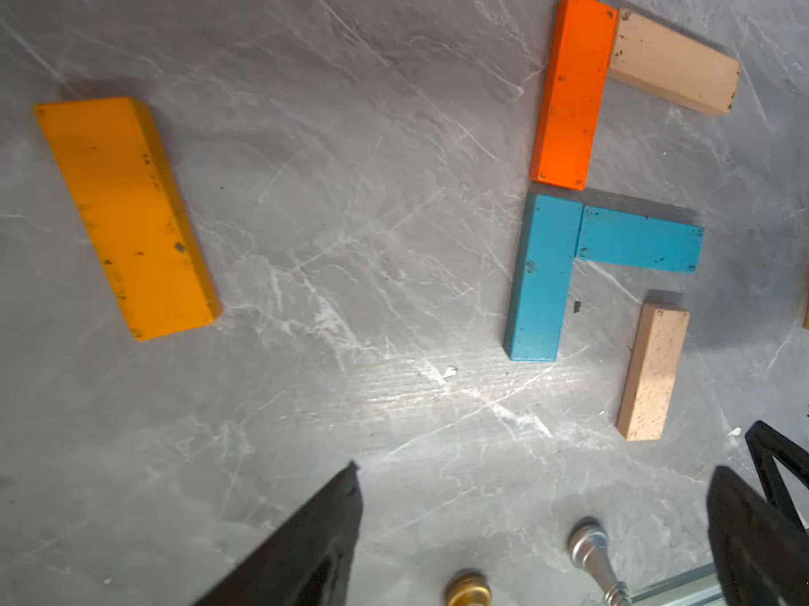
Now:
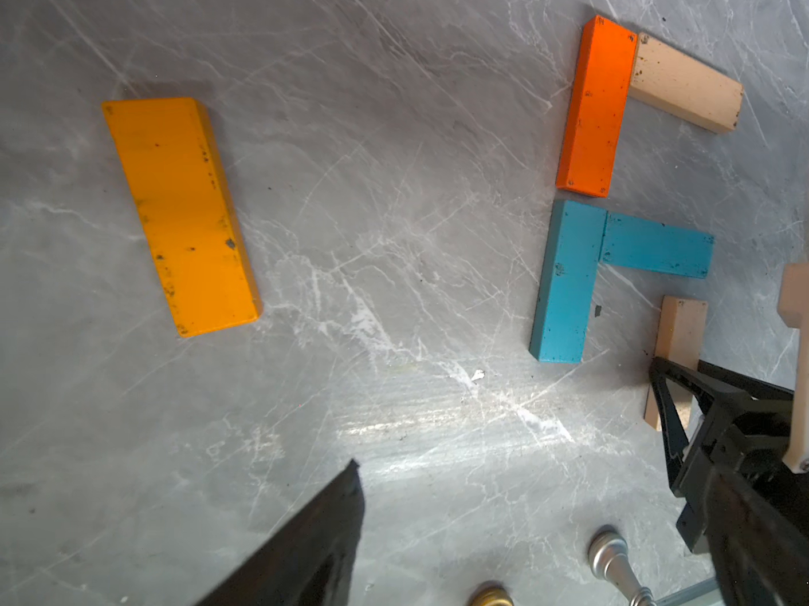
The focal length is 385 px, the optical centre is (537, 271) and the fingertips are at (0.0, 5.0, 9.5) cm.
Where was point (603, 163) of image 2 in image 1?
[579, 153]
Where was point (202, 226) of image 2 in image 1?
[148, 230]
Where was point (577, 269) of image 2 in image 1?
[551, 266]
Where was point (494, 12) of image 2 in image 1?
out of view
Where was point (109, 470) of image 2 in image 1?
[82, 464]
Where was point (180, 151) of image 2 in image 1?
[119, 154]
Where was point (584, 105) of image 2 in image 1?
[556, 90]
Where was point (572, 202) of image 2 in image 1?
[544, 196]
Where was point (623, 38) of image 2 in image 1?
[601, 15]
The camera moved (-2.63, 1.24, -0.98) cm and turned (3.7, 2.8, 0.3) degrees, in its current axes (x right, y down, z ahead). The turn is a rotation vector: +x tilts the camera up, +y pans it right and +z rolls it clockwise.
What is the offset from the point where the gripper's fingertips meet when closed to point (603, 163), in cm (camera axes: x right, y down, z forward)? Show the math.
Same point in image 1: (579, 153)
Lens distortion: small
Without the rotation = (579, 153) rotated by (-3.7, -2.8, -0.3) degrees = (559, 180)
Shift in x = 559 - 603 = -44 px
Pixels from centre = 559 - 537 = 22 px
Depth = (focal length × move right - pixels from centre × move ahead) / shift = (385 × (-2.63) - 22 × (-0.98)) / (-44) = (-1012.55 - (-21.56)) / (-44) = -990.99 / (-44) = 22.5 cm
Right of the camera ≈ 3.8 cm
Down from the camera ≈ -5.9 cm
From the fingertips = (right, down, depth) - fingertips = (3.8, -5.9, 22.5) - (0.0, 5.0, 9.5) = (3.8, -10.9, 13.0) cm
Is that point where the fingertips would close? no
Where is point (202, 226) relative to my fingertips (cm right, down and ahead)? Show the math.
Same point in image 1: (148, 230)
Lens distortion: small
Without the rotation = (148, 230) rotated by (-3.7, -2.8, -0.3) degrees = (110, 256)
Shift in x = 110 - 202 = -92 px
Pixels from centre = 110 - 537 = -427 px
Depth = (focal length × move right - pixels from centre × move ahead) / shift = (385 × (-2.63) - (-427) × (-0.98)) / (-92) = (-1012.55 - 418.46) / (-92) = -1431.01 / (-92) = 15.6 cm
Right of the camera = (x - centre x) × depth / focal length = (202 - 537) × 15.6 / 385 = -13.6 cm
Down from the camera = (y - centre y) × depth / focal length = (226 - 271) × 15.6 / 385 = -1.8 cm
From the fingertips = (right, down, depth) - fingertips = (-13.6, -1.8, 15.6) - (0.0, 5.0, 9.5) = (-13.6, -6.8, 6.1) cm
Is that point where the fingertips would close? no
